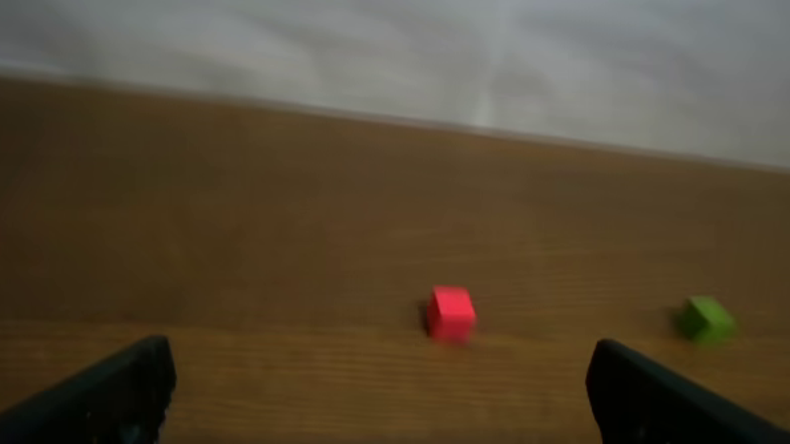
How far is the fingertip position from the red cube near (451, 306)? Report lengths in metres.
around 0.224 metres
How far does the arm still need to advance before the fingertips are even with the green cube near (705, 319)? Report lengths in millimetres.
around 219 millimetres
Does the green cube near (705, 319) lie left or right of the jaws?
right
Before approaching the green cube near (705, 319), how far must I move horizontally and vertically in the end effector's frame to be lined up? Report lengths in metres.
right: 0.259 metres, down: 0.167 metres
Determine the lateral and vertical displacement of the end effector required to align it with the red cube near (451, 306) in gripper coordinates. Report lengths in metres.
right: 0.044 metres, down: 0.129 metres
